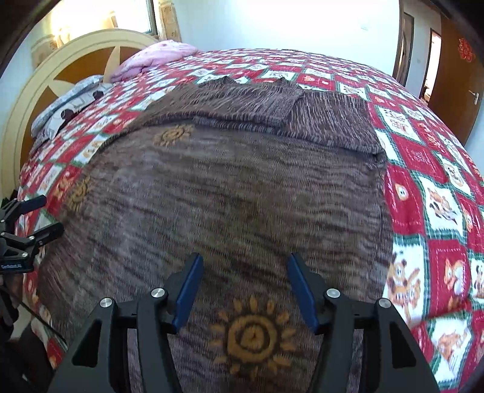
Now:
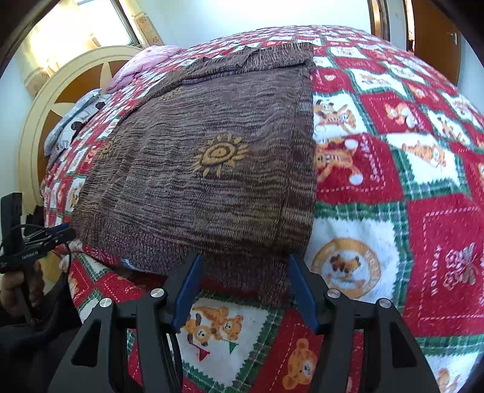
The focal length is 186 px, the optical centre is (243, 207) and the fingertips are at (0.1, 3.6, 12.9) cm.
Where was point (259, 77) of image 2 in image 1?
[316, 162]
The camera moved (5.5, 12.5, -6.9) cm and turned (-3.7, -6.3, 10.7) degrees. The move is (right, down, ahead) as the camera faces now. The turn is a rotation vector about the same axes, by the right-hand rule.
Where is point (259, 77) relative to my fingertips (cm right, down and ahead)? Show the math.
In image 1: (316, 162)
Lens distortion: large, but it has little effect on this depth
With the camera's turn undone = (316, 162) rotated by (3.7, 6.3, -10.7) degrees = (331, 131)
Disparity in x = 331 - 259 = 72 px
Pixels from centre = 331 - 243 = 88 px
Depth = (focal length * move right - pixels from centre * move ahead) / disparity = (186 * 5.5 - 88 * (-6.9)) / 72 = (1023 - (-607.2)) / 72 = 1630.2 / 72 = 22.6 cm
Right of the camera: about 2.4 cm
Down from the camera: about -19.3 cm
Offset = (right, down, depth) - fingertips = (2.4, -19.3, 22.6) - (0.1, 3.6, 12.9) = (2.3, -22.9, 9.7) cm
Between the fingers? no
